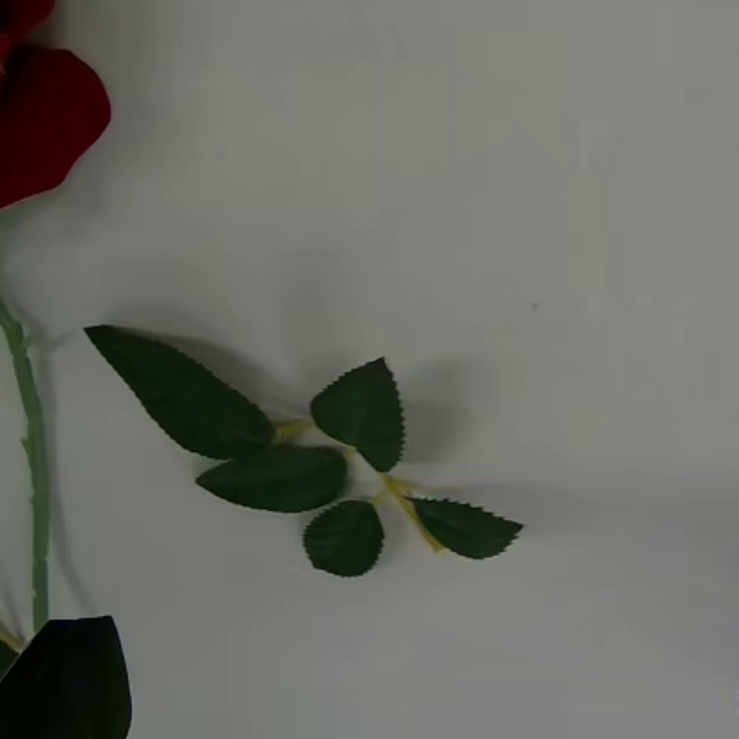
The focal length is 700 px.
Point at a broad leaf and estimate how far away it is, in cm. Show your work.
Pixel: (187, 403)
Edge pixels: (88, 329), (253, 451)
Size in the image = sqrt((253 - 88)^2 + (451 - 329)^2) = 205 px
True size ≈ 7.1 cm
Distance from the camera = focal length * true size / size in the image = 700 * 7.1 / 205 = 24.2 cm
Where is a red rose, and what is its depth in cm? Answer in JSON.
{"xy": [45, 109], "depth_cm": 19.7}
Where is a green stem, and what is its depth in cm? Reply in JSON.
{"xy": [36, 446], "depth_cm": 26.7}
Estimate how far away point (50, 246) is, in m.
0.234
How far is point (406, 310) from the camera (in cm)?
21.9
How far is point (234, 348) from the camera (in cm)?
23.6
